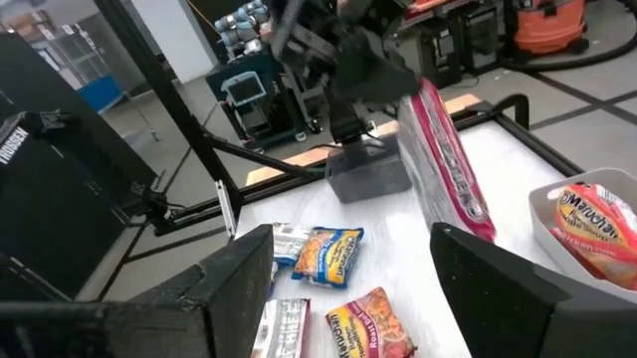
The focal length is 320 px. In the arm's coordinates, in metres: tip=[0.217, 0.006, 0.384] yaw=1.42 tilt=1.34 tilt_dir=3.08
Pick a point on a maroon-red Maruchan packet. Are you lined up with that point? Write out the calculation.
Maroon-red Maruchan packet: at (432, 152)
Where the gripper would land if lowered vertically: below the image
Gap right in the image ≈ 0.053 m
Gap up in the image ≈ 0.130 m
Image right, in the arm's axes = (cos(yaw), sin(yaw)) = (cos(1.42), sin(1.42)) = (0.150, 0.989)
Image up, in the arm's axes = (-sin(yaw), cos(yaw)) = (-0.989, 0.150)
Move = gap right × image right + gap up × image up = 0.053 × (0.150, 0.989) + 0.130 × (-0.989, 0.150) = (-0.121, 0.072) m
Target = tip + move = (0.217, 0.006) + (-0.121, 0.072) = (0.096, 0.078) m
Distance to move = √((-0.121)² + 0.072²) = 0.141 m
Lined up (within 0.02 m)? 0.141 ≥ 0.02, so no
